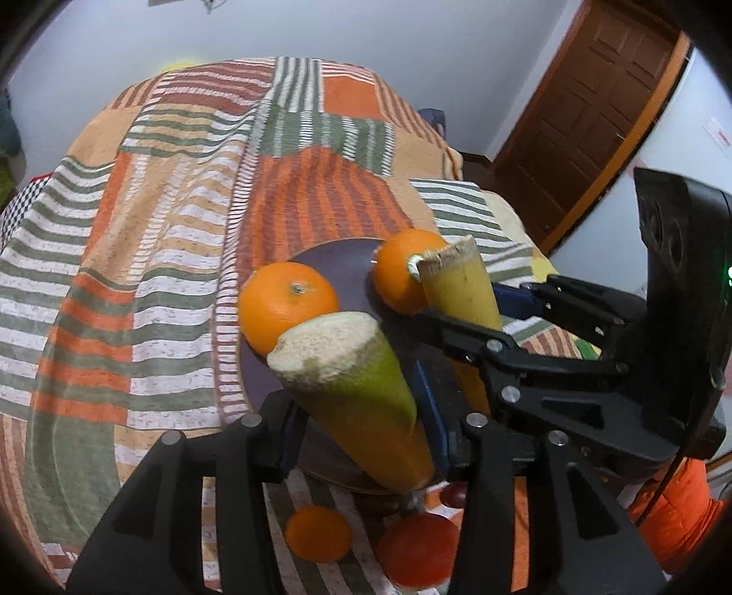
depth at point [216, 235]: 21.1cm
point [193, 423] z distance from camera: 13.2cm
camera depth of point [569, 347]: 25.0cm
foreground pick, point [470, 371] vs point [245, 72]: point [470, 371]
